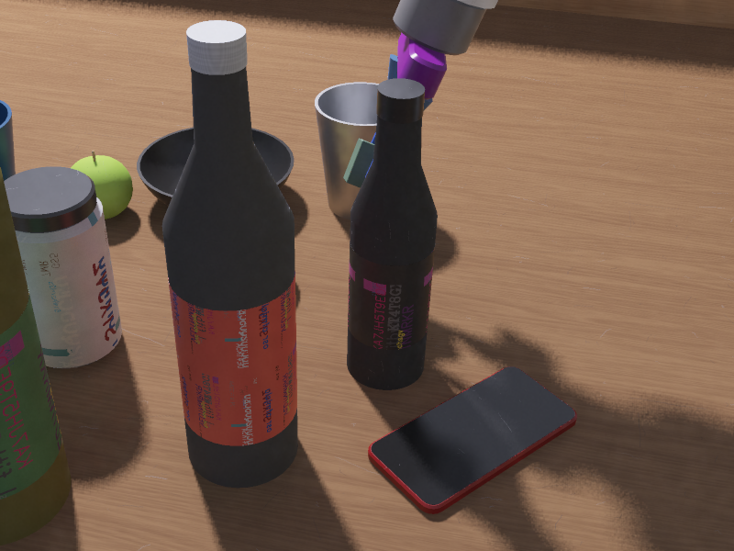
> How far away does the jar at (65,264) sit from the point where this was shot?
A) 54.7 inches
B) 116.1 inches
C) 25.7 inches
D) 246.7 inches
C
> What's the distance to the bottle at (392,248) from the camera position?
A) 52.3 inches
B) 5.6 inches
C) 24.8 inches
D) 11.7 inches
C
> At what distance from the camera does the phone at (471,438) appear?
A) 45.8 inches
B) 25.9 inches
C) 14.6 inches
B
> Which is at less depth: the spot at pixel (97,338) or the spot at pixel (269,286)?
A) the spot at pixel (269,286)
B) the spot at pixel (97,338)
A
> Check whether the distance from the camera to the spot at pixel (98,410) exceeds 10 inches.
A) No
B) Yes
B
> I'd like the distance from the camera to the spot at pixel (289,448).
A) 24.9 inches
B) 16.9 inches
C) 36.6 inches
A
> What depth would a depth sensor at the camera report for the spot at pixel (540,63)?
A) 47.3 inches
B) 22.4 inches
A
> Ranking the spot at pixel (398,212) and the spot at pixel (172,187) by distance from the camera, which comes out farther?
A) the spot at pixel (398,212)
B) the spot at pixel (172,187)
B
